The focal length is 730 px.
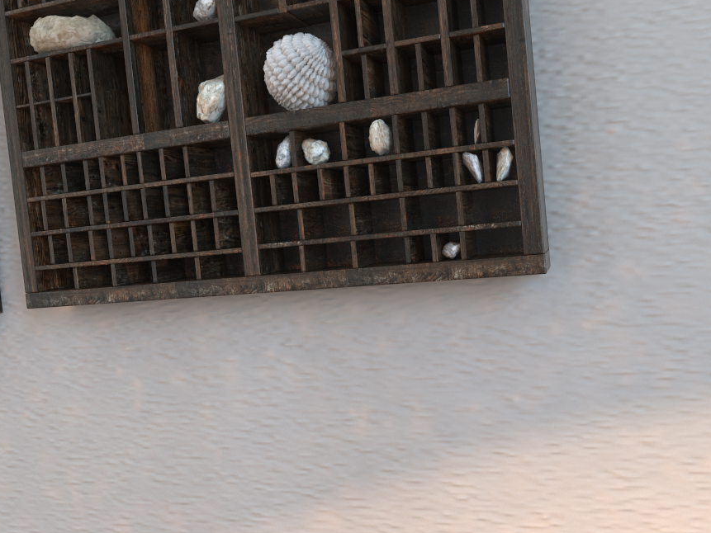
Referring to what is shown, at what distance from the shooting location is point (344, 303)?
0.64 m

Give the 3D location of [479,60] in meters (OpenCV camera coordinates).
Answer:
(0.09, -0.15, 0.53)

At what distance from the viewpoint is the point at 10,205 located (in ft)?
2.46

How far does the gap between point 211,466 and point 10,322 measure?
0.27m

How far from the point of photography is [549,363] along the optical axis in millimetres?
588

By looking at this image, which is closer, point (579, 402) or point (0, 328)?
point (579, 402)

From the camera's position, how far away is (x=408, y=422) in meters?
0.63

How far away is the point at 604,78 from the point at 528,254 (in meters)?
0.16

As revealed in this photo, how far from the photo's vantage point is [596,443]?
0.58 meters

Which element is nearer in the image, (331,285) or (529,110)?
(529,110)

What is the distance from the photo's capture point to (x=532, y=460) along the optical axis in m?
0.59

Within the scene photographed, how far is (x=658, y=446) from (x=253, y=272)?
0.35 meters

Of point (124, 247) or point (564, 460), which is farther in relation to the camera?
point (124, 247)

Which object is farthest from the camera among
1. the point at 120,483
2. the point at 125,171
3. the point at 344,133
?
the point at 120,483

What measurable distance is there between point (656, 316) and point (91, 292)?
48cm

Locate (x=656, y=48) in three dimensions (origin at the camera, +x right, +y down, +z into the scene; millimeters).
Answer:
(228, -166, 555)

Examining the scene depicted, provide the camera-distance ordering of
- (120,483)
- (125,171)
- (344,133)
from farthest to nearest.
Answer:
(120,483) → (125,171) → (344,133)

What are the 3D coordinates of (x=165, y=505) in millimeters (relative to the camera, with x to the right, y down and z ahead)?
(-182, 229, 703)

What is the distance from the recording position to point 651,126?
22.0 inches

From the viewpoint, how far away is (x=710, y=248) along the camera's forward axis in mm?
548

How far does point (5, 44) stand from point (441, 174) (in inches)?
16.2

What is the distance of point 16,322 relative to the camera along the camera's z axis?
0.75 meters

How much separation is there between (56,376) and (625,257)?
0.55 meters
